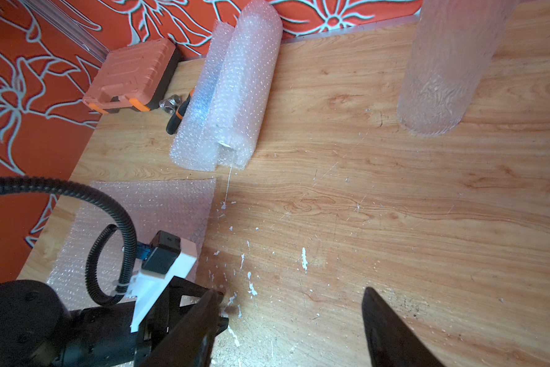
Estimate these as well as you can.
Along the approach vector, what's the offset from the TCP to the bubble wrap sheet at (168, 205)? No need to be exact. 30 centimetres forward.
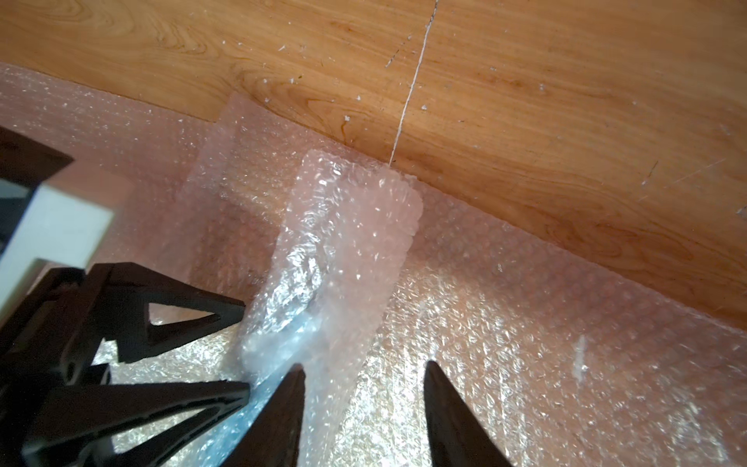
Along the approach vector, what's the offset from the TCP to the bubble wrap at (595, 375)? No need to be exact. 5 centimetres forward.
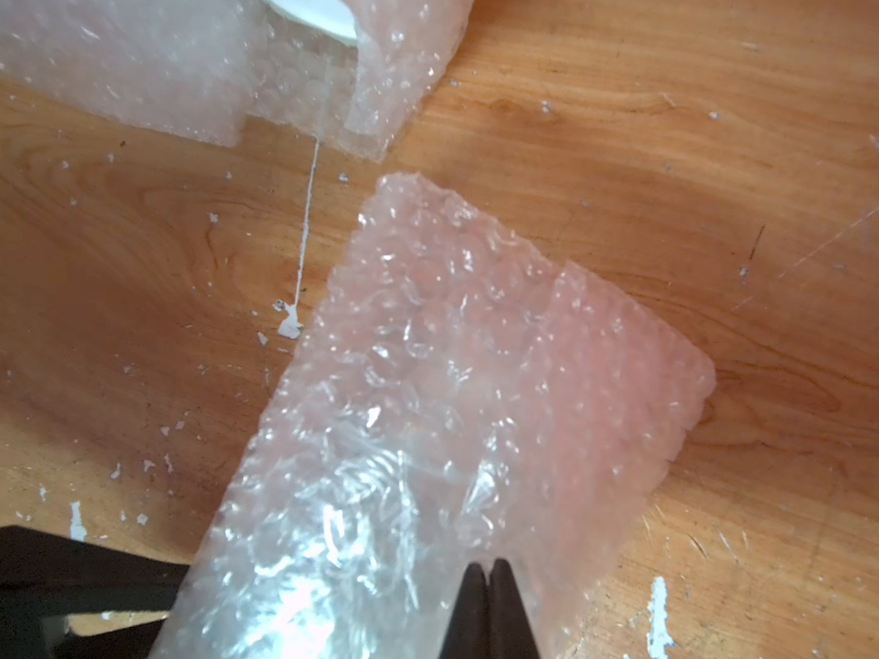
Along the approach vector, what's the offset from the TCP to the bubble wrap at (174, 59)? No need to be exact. 10 centimetres forward.
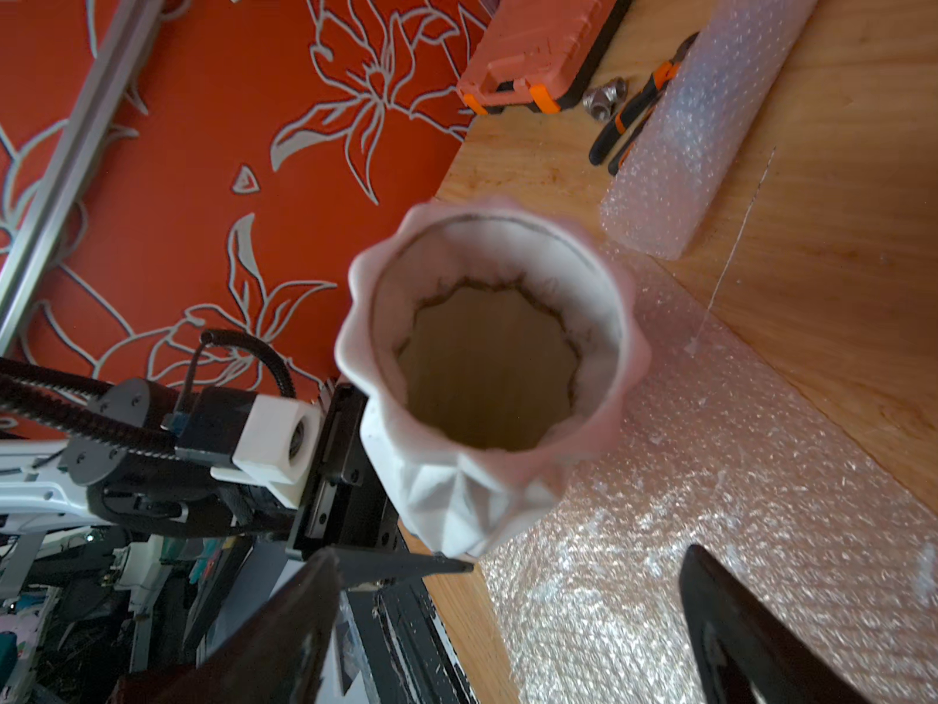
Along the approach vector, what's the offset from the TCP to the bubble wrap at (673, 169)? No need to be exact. 30 centimetres forward.
